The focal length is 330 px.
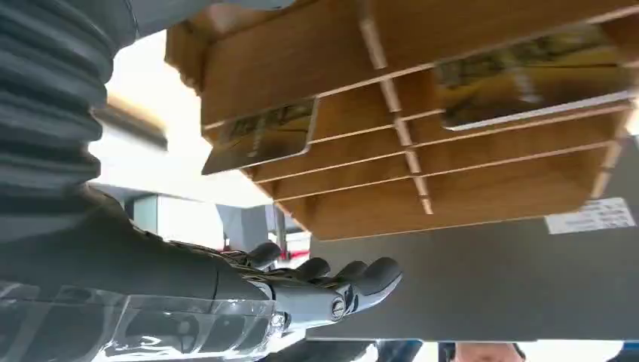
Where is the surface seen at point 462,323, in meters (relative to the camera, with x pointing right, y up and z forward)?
(0.137, -0.134, 0.311)

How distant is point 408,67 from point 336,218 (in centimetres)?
15.6

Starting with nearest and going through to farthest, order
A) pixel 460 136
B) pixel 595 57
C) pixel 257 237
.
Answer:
pixel 595 57
pixel 460 136
pixel 257 237

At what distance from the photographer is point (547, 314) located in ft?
0.942

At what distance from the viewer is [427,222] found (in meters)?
0.238

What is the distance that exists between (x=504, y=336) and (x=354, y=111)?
0.261 meters

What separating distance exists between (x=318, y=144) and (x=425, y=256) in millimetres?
205

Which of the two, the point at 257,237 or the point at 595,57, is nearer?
the point at 595,57

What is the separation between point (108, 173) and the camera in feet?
1.546

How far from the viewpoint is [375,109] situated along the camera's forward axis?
171 mm

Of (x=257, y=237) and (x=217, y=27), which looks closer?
(x=217, y=27)

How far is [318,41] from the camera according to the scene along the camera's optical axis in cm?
15.6

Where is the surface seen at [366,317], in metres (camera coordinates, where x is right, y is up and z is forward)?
(0.049, -0.142, 0.346)

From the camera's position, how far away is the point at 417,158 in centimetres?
20.1

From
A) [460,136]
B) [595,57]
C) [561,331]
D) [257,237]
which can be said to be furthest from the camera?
[257,237]

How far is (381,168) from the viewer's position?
0.685ft

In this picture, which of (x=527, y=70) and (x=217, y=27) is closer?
(x=527, y=70)

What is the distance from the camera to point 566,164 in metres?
0.215

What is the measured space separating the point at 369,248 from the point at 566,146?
22.9cm

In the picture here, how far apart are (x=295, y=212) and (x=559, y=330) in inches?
9.90

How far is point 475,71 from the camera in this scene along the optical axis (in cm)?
12.5

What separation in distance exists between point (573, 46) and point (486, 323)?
0.884 feet

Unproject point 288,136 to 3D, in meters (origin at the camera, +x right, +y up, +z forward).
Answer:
(-0.013, 0.020, 0.140)
